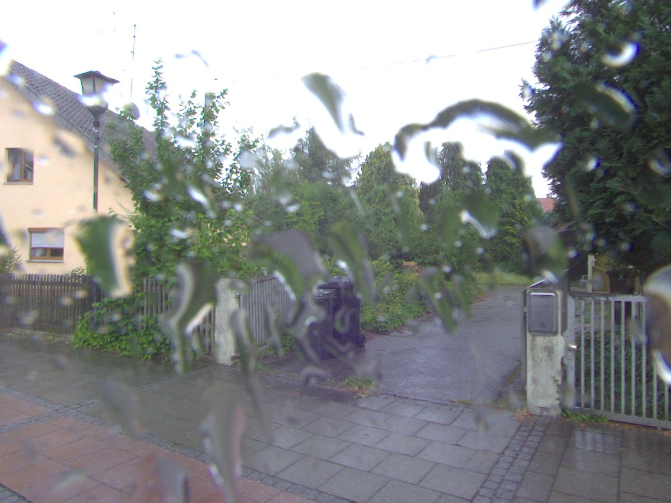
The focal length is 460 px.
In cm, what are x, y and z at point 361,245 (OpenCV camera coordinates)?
(81, -17, 1406)

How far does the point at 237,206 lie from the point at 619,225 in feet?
18.4

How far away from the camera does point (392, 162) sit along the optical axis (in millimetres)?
30916

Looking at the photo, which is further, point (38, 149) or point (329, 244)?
point (38, 149)

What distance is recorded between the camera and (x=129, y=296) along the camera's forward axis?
23.5ft

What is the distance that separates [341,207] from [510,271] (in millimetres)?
20558

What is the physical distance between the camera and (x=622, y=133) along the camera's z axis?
3761mm

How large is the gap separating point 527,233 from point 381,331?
103 feet

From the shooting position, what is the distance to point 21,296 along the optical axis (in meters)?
8.91

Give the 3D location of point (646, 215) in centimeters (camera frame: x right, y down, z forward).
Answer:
(265, -30, 376)

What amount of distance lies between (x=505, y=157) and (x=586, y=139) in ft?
122

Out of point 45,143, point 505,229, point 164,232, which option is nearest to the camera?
point 164,232

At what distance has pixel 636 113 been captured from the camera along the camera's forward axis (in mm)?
3594

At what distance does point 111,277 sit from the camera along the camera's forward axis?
23.0ft

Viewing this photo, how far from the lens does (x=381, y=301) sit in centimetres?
982

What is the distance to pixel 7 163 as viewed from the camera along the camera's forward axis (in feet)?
54.2

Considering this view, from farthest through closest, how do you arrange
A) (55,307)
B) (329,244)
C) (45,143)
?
(45,143) → (329,244) → (55,307)

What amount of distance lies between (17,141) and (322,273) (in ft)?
43.4

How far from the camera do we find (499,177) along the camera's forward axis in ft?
127

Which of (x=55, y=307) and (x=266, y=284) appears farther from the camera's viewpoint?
(x=55, y=307)

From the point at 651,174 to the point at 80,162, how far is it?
55.1 ft

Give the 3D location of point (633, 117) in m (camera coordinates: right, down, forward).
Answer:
(2.49, -1.07, 3.69)

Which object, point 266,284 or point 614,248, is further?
point 266,284
